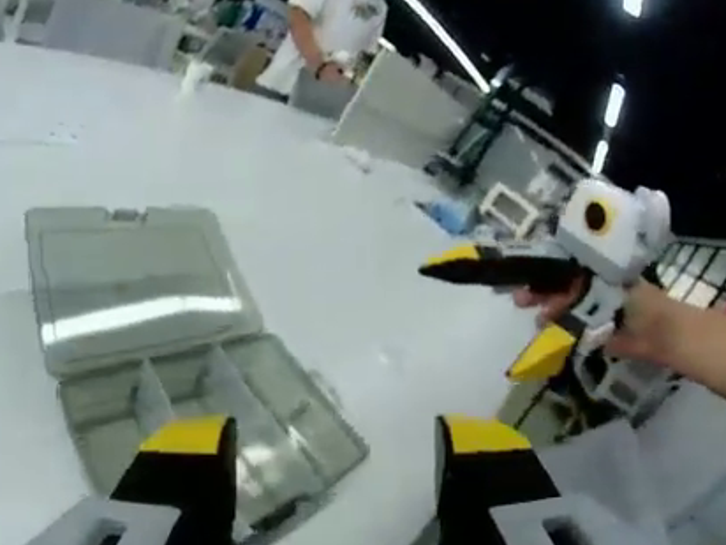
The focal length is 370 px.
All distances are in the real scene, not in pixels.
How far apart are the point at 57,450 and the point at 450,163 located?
212.9 cm

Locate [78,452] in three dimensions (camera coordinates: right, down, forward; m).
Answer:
(-0.162, 0.109, 0.152)

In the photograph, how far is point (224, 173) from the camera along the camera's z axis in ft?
1.82

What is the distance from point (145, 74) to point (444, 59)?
15.557 ft

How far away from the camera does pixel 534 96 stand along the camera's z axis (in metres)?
4.19

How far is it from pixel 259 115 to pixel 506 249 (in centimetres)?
94.6

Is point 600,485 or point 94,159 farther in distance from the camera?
point 94,159

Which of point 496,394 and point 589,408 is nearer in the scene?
point 496,394

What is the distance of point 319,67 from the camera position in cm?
122.4

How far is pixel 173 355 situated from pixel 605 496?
320mm

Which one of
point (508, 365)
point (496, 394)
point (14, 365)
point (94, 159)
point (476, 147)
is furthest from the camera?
point (476, 147)

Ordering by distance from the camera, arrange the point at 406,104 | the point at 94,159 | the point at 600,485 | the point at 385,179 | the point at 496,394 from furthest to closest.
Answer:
the point at 406,104 → the point at 385,179 → the point at 496,394 → the point at 94,159 → the point at 600,485

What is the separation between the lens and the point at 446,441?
0.09 m

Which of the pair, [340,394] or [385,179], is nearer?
[340,394]

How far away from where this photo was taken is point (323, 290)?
0.45 meters

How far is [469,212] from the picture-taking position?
121.8cm

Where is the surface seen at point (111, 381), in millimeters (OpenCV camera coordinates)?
(-140, 64, 170)

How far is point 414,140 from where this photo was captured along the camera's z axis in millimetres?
1576

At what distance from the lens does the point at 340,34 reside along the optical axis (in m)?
1.29

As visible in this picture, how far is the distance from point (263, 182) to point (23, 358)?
500mm

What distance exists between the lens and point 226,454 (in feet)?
0.28

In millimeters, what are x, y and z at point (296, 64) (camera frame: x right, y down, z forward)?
(-254, -844, 1338)

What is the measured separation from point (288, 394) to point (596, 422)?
2873 mm
